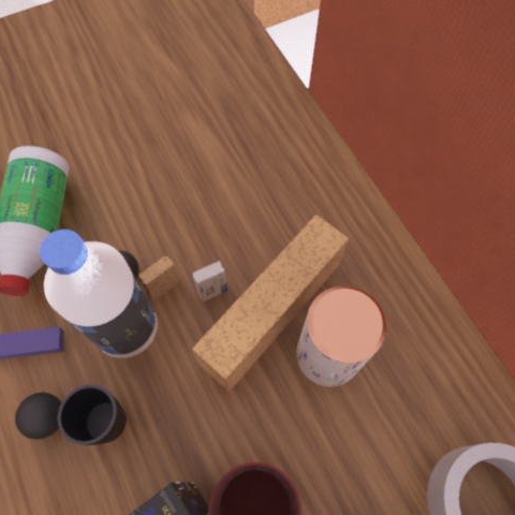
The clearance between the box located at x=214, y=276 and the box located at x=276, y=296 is 3.2 cm.
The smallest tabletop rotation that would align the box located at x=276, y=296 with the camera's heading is 40°.
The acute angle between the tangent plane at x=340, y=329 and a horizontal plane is 0°.
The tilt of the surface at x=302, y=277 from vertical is 90°.
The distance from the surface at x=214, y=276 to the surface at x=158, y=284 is 6.5 cm.
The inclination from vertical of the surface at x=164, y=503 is 90°.
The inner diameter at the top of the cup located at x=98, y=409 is 4.5 cm.
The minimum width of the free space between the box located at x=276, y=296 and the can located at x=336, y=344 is 2.0 cm.
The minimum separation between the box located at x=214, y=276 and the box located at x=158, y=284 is 2.3 cm.
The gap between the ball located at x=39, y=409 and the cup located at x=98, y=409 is 1.3 cm.
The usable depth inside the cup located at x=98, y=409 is 5.9 cm.
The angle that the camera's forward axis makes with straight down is 24°.
